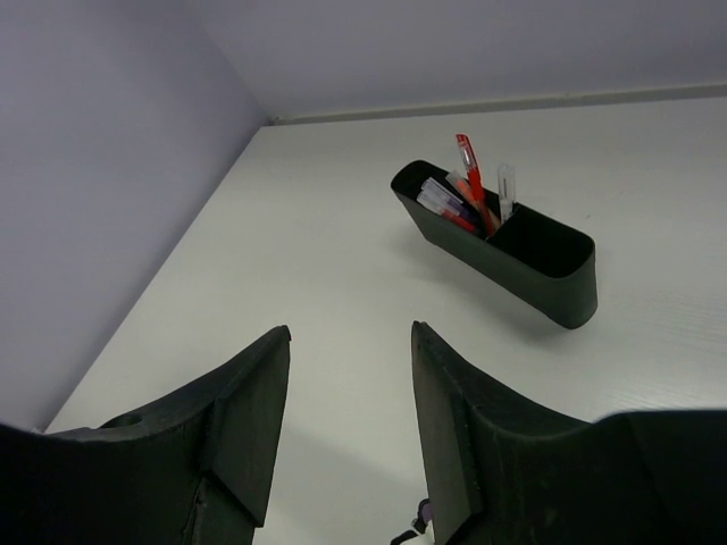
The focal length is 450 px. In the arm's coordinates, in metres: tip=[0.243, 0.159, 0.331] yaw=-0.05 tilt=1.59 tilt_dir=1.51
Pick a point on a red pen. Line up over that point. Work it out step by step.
Red pen: pixel (466, 148)
Going straight down, the gripper lands at: (527, 524)
Error right in the image ≈ 0.040 m (measured in the arm's xy plane; from this camera angle, the point appears left of the landing spot)
Error up in the image ≈ 0.296 m
Image right, in the arm's axes = (cos(yaw), sin(yaw)) = (cos(-0.05), sin(-0.05)) = (0.999, -0.050)
Image up, in the arm's axes = (-sin(yaw), cos(yaw)) = (0.050, 0.999)
Move = error right · image right + error up · image up = 0.040 · (0.999, -0.050) + 0.296 · (0.050, 0.999) = (0.055, 0.294) m
Goal = tip + move = (0.243, 0.159) + (0.055, 0.294) = (0.298, 0.453) m
Distance to move = √(0.055² + 0.294²) = 0.299 m
Already lined up (within 0.02 m)? 0.299 ≥ 0.02, so no
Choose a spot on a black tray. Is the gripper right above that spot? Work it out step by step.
Black tray: pixel (536, 256)
Going straight down, the gripper lands at: (527, 524)
Error right in the image ≈ 0.072 m
Error up in the image ≈ 0.223 m
Image right, in the arm's axes = (cos(yaw), sin(yaw)) = (cos(-0.05), sin(-0.05)) = (0.999, -0.050)
Image up, in the arm's axes = (-sin(yaw), cos(yaw)) = (0.050, 0.999)
Move = error right · image right + error up · image up = 0.072 · (0.999, -0.050) + 0.223 · (0.050, 0.999) = (0.083, 0.219) m
Goal = tip + move = (0.243, 0.159) + (0.083, 0.219) = (0.326, 0.378) m
Distance to move = √(0.083² + 0.219²) = 0.234 m
Lined up (within 0.02 m)? 0.234 ≥ 0.02, so no
